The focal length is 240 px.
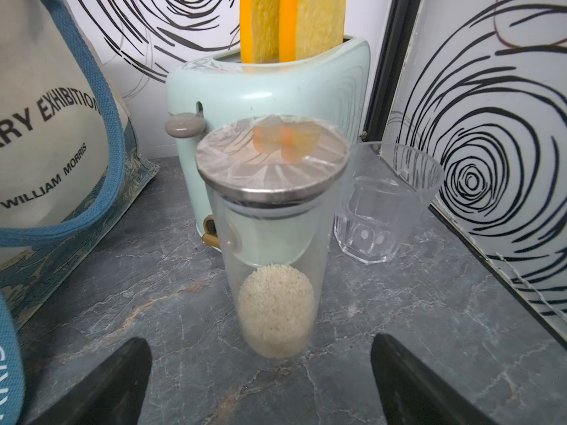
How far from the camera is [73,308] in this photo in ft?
0.69

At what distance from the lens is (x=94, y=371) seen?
68mm

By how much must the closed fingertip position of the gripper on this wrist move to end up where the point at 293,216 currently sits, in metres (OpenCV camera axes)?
(0.013, -0.049, 0.000)

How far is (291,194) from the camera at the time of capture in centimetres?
8.5

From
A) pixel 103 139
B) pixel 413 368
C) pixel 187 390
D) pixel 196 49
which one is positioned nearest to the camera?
pixel 413 368

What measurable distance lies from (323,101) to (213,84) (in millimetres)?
75

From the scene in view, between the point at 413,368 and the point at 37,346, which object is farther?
the point at 37,346

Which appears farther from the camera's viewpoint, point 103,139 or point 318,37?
point 103,139

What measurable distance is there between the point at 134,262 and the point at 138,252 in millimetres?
14

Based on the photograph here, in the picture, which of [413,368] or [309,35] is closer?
[413,368]

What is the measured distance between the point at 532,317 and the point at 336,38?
284 mm

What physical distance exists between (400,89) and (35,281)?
1.846 feet

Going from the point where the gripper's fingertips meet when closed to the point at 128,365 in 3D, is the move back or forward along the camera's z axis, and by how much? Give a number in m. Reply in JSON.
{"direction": "back", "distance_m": 0.020}

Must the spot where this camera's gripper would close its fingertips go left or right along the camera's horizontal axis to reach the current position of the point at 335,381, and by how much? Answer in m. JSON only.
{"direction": "right", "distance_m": 0.045}

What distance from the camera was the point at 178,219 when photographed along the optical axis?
30.0 centimetres

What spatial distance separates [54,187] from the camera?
0.19m

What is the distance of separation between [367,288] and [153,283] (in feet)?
0.69

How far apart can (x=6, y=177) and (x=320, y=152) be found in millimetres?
231

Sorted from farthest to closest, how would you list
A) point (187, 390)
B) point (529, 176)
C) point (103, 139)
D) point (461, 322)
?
1. point (529, 176)
2. point (103, 139)
3. point (461, 322)
4. point (187, 390)

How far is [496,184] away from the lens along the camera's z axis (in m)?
0.30

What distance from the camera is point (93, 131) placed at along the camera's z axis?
0.739ft

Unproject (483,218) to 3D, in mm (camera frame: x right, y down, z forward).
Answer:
(244, 7, 320)

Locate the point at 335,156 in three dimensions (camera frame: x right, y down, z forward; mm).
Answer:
(21, -21, 99)

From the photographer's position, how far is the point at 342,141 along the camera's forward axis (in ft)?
0.36

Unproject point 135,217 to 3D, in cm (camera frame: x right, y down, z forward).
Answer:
(-20.1, 0.6, 30.2)

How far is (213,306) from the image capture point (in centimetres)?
21.6

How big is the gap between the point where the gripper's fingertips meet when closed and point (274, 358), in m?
0.11
